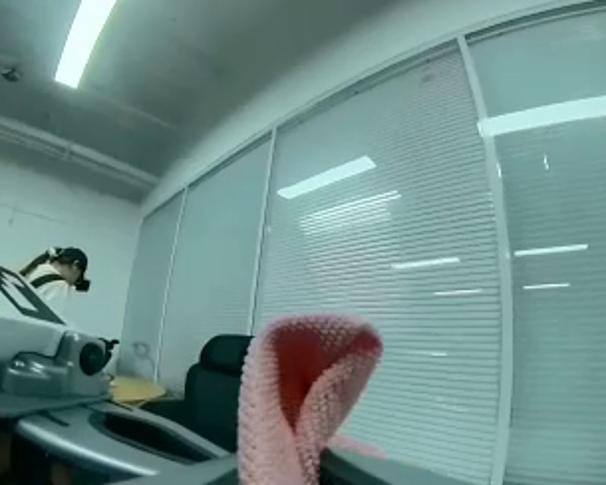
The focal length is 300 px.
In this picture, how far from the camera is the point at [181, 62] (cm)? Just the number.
234.2
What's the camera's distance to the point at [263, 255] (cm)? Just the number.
146.5
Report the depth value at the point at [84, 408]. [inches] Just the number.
4.7
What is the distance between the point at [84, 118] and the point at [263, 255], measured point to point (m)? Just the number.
2.747
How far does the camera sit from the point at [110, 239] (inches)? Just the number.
111.2
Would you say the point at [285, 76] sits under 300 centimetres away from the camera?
yep
